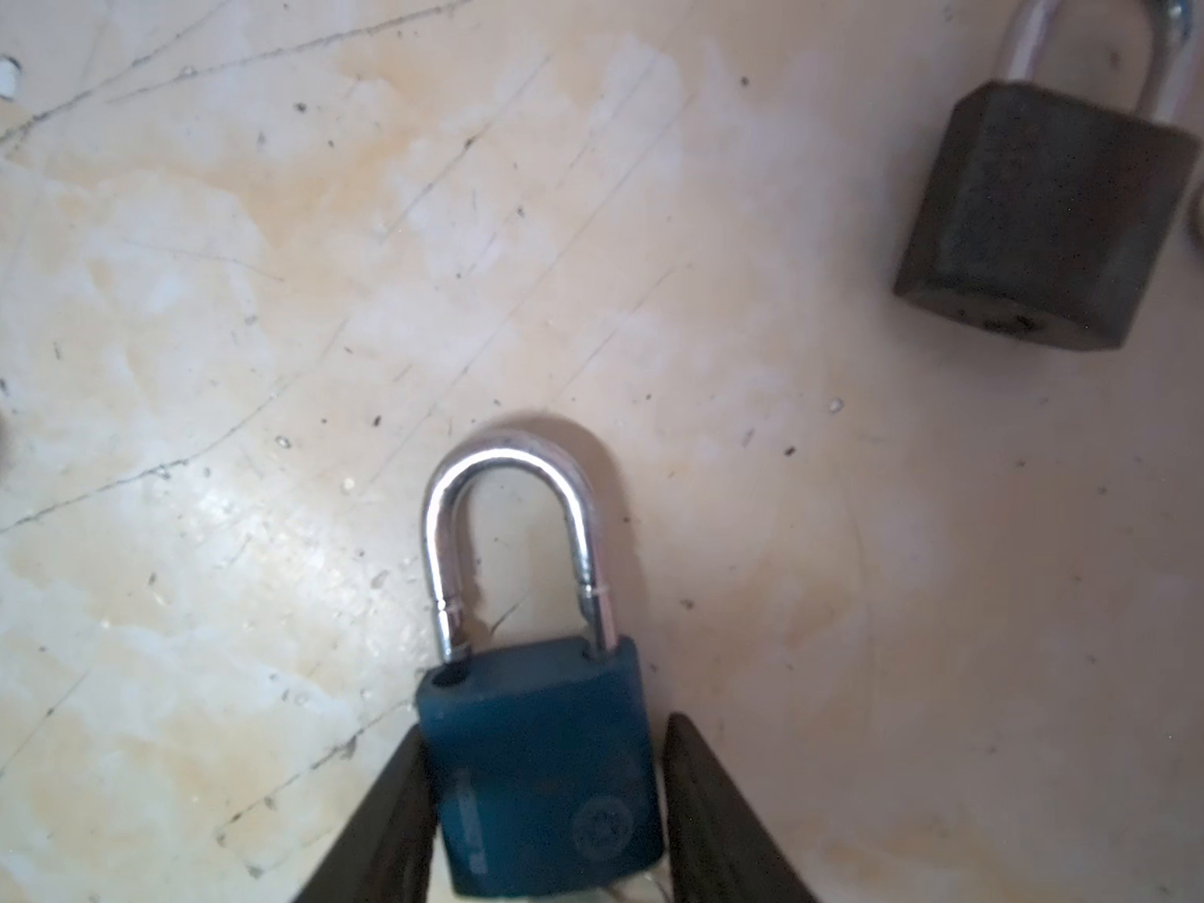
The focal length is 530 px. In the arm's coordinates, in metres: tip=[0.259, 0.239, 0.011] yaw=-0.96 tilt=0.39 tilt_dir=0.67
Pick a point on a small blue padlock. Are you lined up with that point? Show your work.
Small blue padlock: pixel (537, 772)
Spot straight below the gripper: (537, 758)
Error right in the image ≈ 0.000 m
Error up in the image ≈ 0.005 m (as if seen from straight overhead; perspective puts the point's pixel below the landing spot)
Image right, in the arm's axes = (cos(yaw), sin(yaw)) = (cos(-0.96), sin(-0.96)) = (0.574, -0.819)
Image up, in the arm's axes = (-sin(yaw), cos(yaw)) = (0.819, 0.574)
Move = error right × image right + error up × image up = 0.000 × (0.574, -0.819) + 0.005 × (0.819, 0.574) = (0.004, 0.003) m
Target = tip + move = (0.259, 0.239) + (0.004, 0.003) = (0.263, 0.242) m
Distance to move = √(0.004² + 0.003²) = 0.005 m
Lined up (within 0.02 m)? 0.005 < 0.02, so yes
